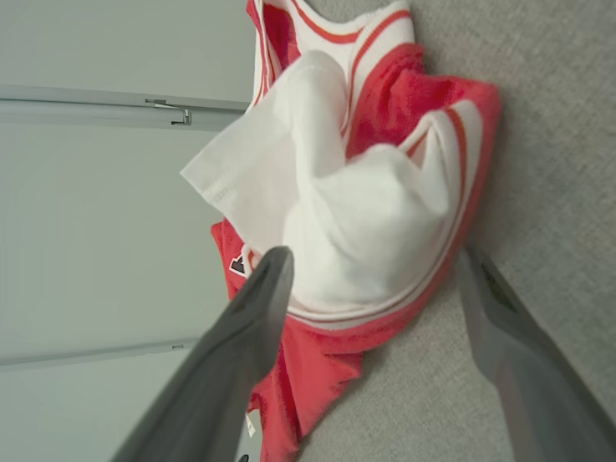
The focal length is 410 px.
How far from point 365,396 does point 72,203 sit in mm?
739

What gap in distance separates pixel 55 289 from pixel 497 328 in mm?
1025

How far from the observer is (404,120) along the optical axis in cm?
11.2

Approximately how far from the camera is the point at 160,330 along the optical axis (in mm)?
1144

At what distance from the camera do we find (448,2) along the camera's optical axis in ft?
0.360

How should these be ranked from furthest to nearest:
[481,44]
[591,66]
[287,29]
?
[287,29] > [481,44] > [591,66]

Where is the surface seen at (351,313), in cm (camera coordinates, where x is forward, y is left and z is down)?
(12.8, -1.4, 2.6)

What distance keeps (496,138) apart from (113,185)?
77.6 cm

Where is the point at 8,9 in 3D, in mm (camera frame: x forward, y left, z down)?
(541, 371, -276)

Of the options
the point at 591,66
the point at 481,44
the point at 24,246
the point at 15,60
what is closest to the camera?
the point at 591,66

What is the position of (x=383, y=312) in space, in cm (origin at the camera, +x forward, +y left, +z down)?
(12.5, -2.3, 2.5)

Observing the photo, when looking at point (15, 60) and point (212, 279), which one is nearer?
point (15, 60)

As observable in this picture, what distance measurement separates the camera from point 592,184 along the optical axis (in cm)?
8.0

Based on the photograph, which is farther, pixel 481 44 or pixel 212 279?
pixel 212 279

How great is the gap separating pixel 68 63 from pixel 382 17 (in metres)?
0.622

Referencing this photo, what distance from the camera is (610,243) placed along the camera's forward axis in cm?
7.9

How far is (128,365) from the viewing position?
117.4 cm

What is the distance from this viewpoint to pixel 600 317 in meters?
0.084

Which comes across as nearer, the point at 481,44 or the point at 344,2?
the point at 481,44

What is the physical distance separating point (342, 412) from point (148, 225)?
72.6cm

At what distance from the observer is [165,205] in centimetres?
83.6

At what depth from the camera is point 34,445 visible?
1.037m

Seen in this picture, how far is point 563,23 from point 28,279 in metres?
1.016
